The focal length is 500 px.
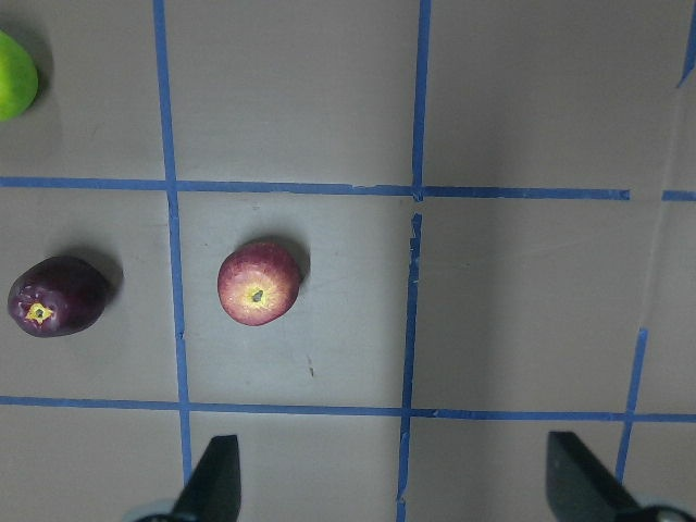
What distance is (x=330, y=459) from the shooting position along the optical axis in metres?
0.56

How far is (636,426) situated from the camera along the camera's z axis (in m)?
0.55

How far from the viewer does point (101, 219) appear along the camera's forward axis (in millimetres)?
499

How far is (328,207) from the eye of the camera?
0.49 m

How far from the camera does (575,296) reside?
513 millimetres

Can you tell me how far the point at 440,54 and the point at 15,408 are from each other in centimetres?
57.5

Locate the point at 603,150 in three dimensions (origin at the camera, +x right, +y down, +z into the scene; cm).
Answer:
(23.9, -10.7, 47.8)

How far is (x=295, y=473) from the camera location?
566 millimetres

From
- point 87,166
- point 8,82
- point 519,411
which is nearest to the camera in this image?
point 8,82

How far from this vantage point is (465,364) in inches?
20.96

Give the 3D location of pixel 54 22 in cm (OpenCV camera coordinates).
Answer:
(-26.8, -21.9, 45.5)

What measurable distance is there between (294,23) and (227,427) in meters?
0.42

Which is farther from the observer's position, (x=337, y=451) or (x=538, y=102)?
(x=337, y=451)

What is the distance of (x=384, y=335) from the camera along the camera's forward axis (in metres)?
0.53

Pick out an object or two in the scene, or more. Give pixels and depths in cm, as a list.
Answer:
- red apple [258,297]: 45.3 cm
- dark purple apple [57,297]: 44.2 cm

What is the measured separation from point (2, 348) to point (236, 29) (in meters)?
0.41

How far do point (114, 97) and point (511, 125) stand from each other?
0.37 metres

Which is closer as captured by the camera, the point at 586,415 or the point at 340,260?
the point at 340,260
